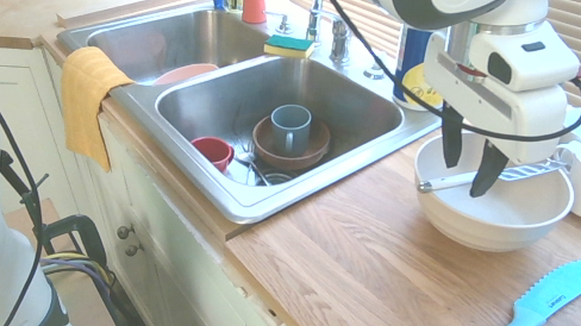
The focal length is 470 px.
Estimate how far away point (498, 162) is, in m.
0.506
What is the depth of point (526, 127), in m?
0.425
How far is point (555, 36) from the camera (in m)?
0.433
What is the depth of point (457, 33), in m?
0.461
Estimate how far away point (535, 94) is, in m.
0.418
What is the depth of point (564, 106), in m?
0.421
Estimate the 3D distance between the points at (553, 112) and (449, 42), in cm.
12.0
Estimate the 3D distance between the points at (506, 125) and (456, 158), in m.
0.154
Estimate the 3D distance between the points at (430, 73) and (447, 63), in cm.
3.8
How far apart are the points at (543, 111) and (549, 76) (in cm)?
3.1
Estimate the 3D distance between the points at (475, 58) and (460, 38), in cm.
2.6
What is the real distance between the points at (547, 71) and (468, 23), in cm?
8.3
